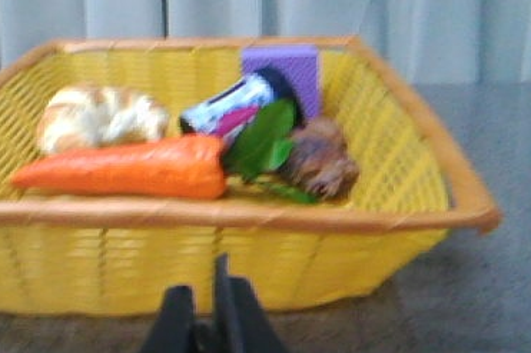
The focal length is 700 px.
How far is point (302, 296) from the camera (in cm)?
30.3
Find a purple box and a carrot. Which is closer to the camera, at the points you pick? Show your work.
Purple box: at (296, 60), depth ≈ 53.9 cm
Carrot: at (179, 166), depth ≈ 43.6 cm
Compare the depths: 43.6 < 53.9
Closer: carrot
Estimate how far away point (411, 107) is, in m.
0.404
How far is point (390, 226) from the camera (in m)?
0.264
